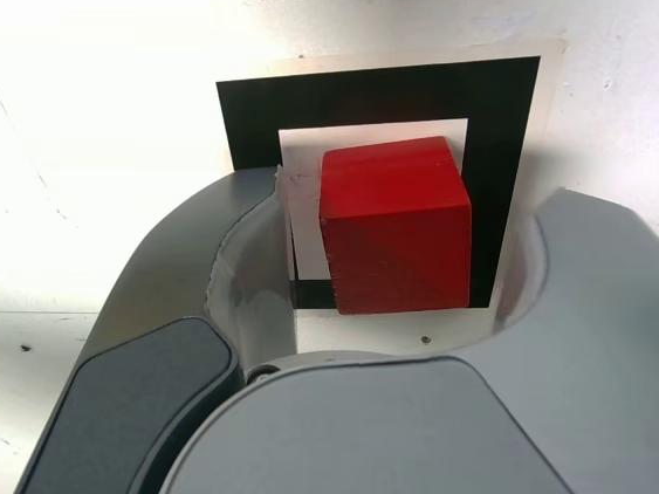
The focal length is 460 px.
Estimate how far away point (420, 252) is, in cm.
13.0
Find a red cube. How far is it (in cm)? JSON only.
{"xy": [395, 213], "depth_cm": 12.4}
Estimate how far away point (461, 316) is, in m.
0.198
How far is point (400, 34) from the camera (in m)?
0.132
